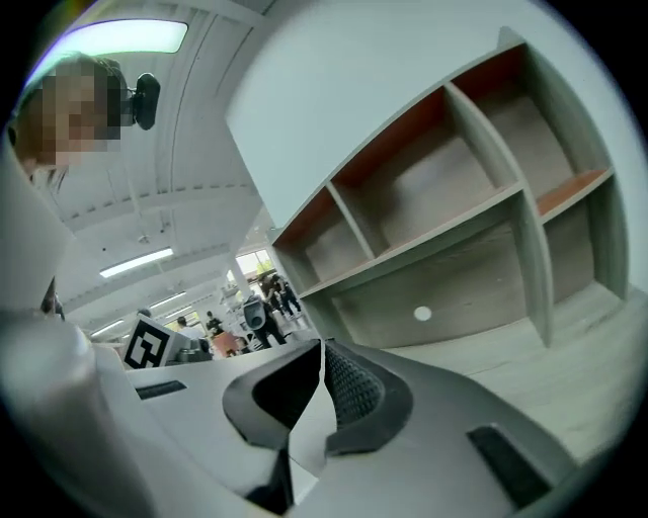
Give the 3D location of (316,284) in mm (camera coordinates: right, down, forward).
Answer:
(-30, 90, 586)

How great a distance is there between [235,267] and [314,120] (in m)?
3.763

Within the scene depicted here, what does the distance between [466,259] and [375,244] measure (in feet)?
0.784

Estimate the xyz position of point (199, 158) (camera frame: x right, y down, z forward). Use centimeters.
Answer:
(-146.1, -122.2, 128.2)

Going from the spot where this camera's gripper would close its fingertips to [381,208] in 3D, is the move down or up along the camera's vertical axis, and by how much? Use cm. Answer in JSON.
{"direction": "up", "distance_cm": 20.0}

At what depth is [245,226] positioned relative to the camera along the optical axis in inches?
119.56

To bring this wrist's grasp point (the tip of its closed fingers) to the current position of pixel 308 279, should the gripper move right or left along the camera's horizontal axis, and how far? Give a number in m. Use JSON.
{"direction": "left", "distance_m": 0.053}

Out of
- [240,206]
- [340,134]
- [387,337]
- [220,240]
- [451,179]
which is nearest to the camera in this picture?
[451,179]

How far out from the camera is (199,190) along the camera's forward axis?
5.538 feet

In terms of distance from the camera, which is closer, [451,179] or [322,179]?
[451,179]

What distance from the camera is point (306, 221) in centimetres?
48.1

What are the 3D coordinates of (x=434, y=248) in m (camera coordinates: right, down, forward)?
(0.274, -0.034, 0.328)

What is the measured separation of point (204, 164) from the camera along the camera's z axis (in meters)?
1.388

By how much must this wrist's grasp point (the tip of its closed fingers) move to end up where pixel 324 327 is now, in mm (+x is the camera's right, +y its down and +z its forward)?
(8, 184, 418)

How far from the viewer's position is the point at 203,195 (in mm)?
1742

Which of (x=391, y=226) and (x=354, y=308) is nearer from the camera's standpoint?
(x=391, y=226)

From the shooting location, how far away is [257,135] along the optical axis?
1.918ft

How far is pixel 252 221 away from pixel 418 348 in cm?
335.4

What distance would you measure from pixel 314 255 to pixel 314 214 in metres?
0.177

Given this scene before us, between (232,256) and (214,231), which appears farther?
(232,256)

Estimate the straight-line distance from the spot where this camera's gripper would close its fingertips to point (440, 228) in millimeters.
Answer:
258

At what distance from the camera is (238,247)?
345.9 centimetres

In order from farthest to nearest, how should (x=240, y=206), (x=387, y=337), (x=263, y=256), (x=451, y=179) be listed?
1. (x=263, y=256)
2. (x=240, y=206)
3. (x=387, y=337)
4. (x=451, y=179)

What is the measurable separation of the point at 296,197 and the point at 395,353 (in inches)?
26.54

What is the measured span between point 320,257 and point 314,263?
45mm

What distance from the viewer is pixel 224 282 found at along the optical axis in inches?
138.87

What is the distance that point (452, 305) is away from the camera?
34.0 centimetres
